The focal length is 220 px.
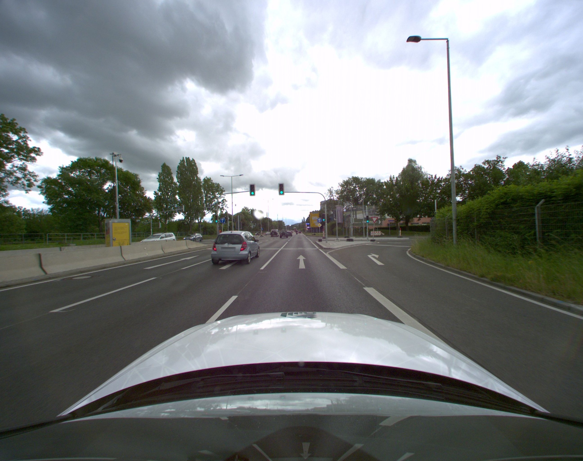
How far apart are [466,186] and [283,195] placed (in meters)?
50.5

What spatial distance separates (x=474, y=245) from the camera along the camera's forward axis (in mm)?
8074

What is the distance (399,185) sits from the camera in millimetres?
46155

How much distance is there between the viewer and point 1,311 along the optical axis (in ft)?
14.1

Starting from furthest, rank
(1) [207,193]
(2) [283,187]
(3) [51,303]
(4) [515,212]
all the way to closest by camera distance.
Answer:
(1) [207,193] → (2) [283,187] → (4) [515,212] → (3) [51,303]

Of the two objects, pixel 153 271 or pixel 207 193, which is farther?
pixel 207 193

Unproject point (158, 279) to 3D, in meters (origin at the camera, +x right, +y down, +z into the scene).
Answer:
(-4.43, 1.61, 7.04)

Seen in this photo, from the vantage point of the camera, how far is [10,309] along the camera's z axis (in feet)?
14.4

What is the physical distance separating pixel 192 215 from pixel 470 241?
58.2 m

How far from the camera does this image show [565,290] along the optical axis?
456cm

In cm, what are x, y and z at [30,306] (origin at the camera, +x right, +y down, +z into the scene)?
(-558, 161, 459)

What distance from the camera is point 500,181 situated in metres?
42.6

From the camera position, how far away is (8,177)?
25312 millimetres

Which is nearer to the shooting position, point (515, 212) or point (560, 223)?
point (560, 223)

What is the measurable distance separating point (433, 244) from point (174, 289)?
14.4 m

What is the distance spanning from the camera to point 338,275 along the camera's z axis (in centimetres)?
739

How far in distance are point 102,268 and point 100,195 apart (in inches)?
1374

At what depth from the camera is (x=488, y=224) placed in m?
9.82

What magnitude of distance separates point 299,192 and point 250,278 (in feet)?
60.3

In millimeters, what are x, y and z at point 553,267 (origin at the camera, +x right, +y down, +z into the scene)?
(6284, 915, 5322)

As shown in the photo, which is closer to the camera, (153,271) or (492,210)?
(153,271)

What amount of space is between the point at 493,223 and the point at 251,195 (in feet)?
66.7

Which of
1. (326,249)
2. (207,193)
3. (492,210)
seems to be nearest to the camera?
(492,210)
